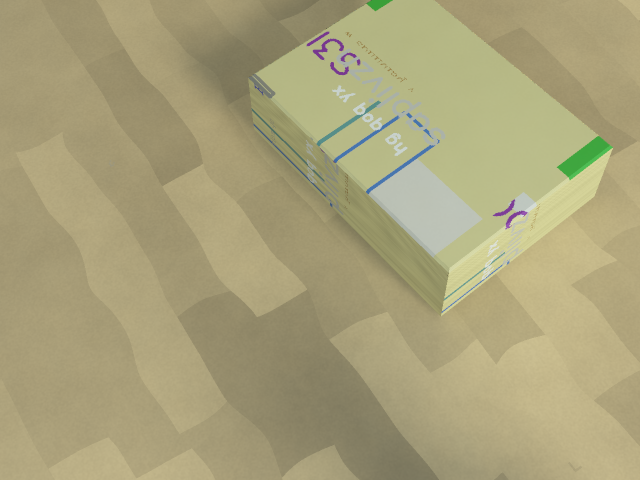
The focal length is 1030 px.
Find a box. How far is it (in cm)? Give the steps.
Location: (427, 143)
Edge pixels: (325, 30), (536, 241)
Span in the image = sqrt((536 - 325)^2 + (241 - 30)^2) = 298 px
True span: about 9.3 cm
Depth = focal length * true span / span in the image = 1030 * 9.3 / 298 = 32.1 cm
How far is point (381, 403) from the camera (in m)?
0.289
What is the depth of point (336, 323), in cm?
30.2
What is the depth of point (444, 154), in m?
0.299
